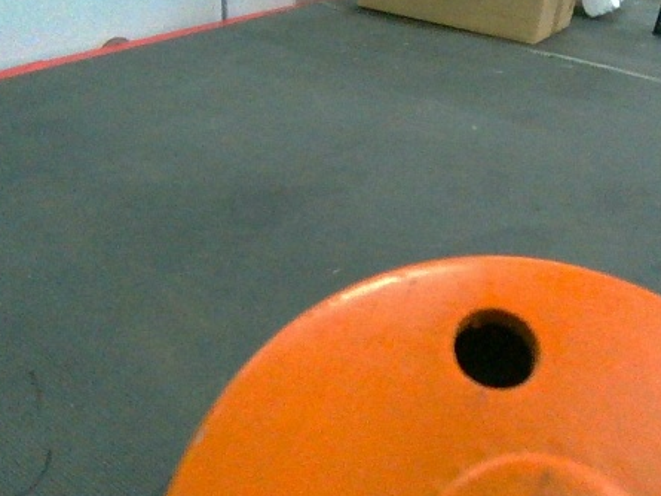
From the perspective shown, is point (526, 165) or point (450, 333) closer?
point (450, 333)

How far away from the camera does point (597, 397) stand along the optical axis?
0.069m

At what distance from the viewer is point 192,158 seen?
705 millimetres

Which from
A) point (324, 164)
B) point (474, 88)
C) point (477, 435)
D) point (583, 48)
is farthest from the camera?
point (583, 48)

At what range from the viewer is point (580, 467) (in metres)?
0.063

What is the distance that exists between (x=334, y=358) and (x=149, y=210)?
1.822 ft

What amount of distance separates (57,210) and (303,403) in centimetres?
58.3

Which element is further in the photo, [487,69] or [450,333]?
[487,69]

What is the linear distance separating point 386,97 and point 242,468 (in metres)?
0.910

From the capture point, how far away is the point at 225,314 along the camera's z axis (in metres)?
0.469

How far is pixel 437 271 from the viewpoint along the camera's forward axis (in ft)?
0.278

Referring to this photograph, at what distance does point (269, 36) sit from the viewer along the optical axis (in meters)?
1.204

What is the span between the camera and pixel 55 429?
0.368 metres

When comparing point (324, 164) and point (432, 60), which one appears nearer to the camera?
point (324, 164)

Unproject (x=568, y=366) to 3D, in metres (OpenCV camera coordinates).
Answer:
(0.029, 0.014, 0.072)

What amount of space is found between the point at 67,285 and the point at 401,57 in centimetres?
83.2

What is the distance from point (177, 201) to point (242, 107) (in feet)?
0.942

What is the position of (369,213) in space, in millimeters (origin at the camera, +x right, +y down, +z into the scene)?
(40, -37, 620)

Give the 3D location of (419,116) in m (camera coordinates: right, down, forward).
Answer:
(0.132, -0.196, 0.872)

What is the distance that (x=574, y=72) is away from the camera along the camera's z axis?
112.5cm

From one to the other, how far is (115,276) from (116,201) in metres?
0.133

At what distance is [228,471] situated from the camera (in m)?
0.068

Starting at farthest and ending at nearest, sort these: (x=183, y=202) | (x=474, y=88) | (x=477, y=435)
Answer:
(x=474, y=88) > (x=183, y=202) > (x=477, y=435)
